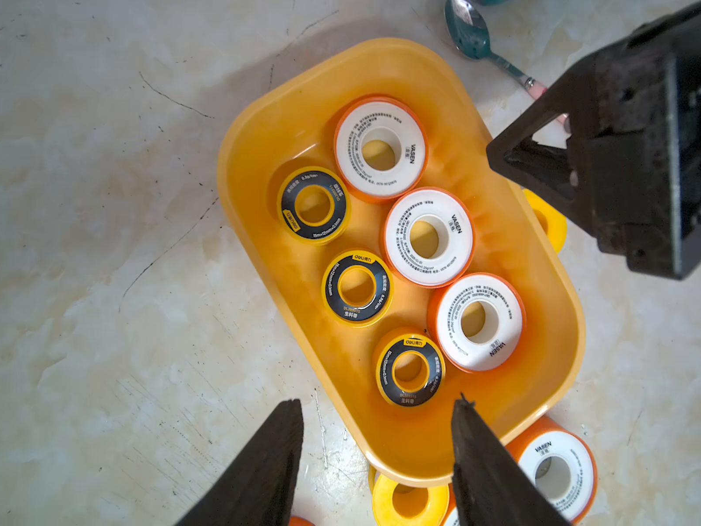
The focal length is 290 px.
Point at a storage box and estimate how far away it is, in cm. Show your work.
Location: (255, 150)
Edges: (293, 333), (535, 215)
Size in the image = √((535 - 293)² + (333 - 215)²) = 269 px
Actual size ≈ 16.6 cm
Distance from the camera = focal length · actual size / size in the image = 290 · 16.6 / 269 = 17.9 cm
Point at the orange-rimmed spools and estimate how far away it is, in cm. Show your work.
Location: (456, 227)
Edges: (403, 197), (455, 278)
Size in the image = √((455 - 403)² + (278 - 197)²) = 96 px
Actual size ≈ 6.8 cm
Distance from the camera = focal length · actual size / size in the image = 290 · 6.8 / 96 = 20.5 cm
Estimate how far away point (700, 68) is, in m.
0.090
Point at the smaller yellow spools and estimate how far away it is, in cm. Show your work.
Location: (358, 314)
Edges: (340, 318), (376, 255)
Size in the image = √((376 - 340)² + (318 - 255)²) = 73 px
Actual size ≈ 5.0 cm
Distance from the camera = focal length · actual size / size in the image = 290 · 5.0 / 73 = 19.9 cm
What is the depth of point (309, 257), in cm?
22.7
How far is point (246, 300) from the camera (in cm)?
22.5
